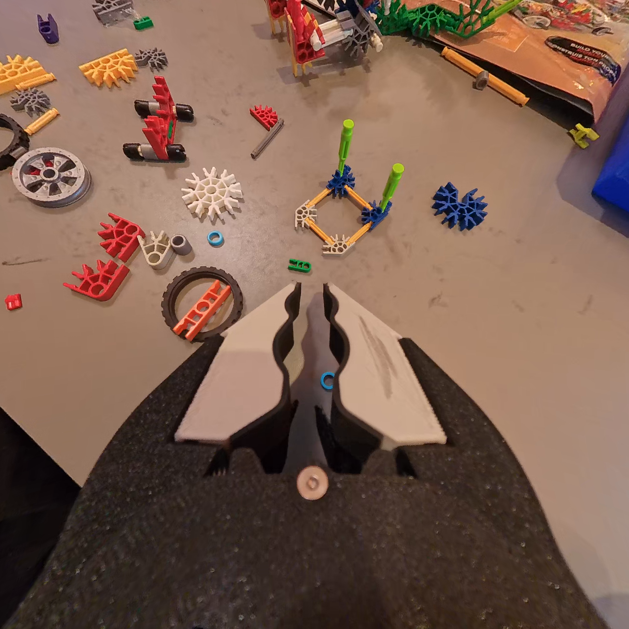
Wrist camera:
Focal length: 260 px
| measured depth of the white snowflake at (x=211, y=192) | 18 centimetres. |
| camera depth of the green clip at (x=299, y=265) | 17 centimetres. |
| point (x=295, y=430) distance from viewpoint | 14 centimetres. |
| point (x=177, y=109) → the black tyre at (x=169, y=301) length | 14 centimetres. |
| est. distance the green clip at (x=299, y=265) to point (x=310, y=394) | 8 centimetres. |
| the table at (x=476, y=340) depth value | 16 centimetres. |
| closest between point (x=351, y=94) and point (x=310, y=394) | Point (x=310, y=394). |
